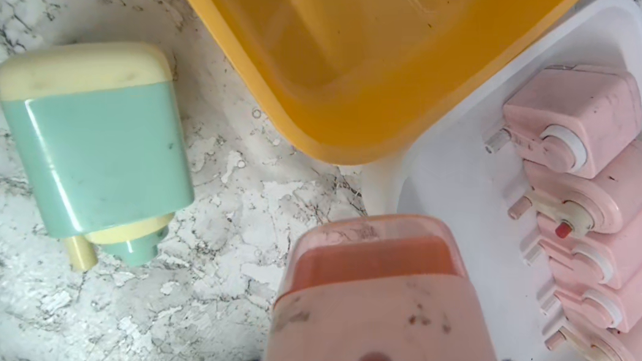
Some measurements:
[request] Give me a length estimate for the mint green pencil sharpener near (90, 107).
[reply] I'd put the mint green pencil sharpener near (90, 107) at 81mm.
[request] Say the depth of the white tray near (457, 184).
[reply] I'd estimate 337mm.
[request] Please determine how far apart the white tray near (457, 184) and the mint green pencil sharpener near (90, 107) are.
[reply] Somewhere around 257mm.
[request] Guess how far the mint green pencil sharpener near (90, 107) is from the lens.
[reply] Estimated at 147mm.
